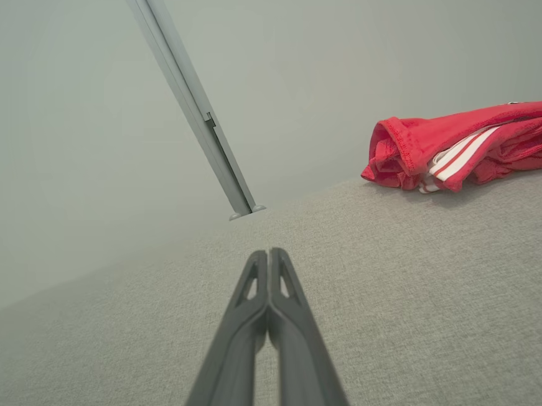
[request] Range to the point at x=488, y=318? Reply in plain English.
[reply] From the look of it, the point at x=488, y=318 is 19cm from the camera.
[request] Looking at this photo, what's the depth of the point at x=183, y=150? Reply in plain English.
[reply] The depth of the point at x=183, y=150 is 78cm.
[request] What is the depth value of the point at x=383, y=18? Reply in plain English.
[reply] Seen from the camera, the point at x=383, y=18 lies at a depth of 65cm.
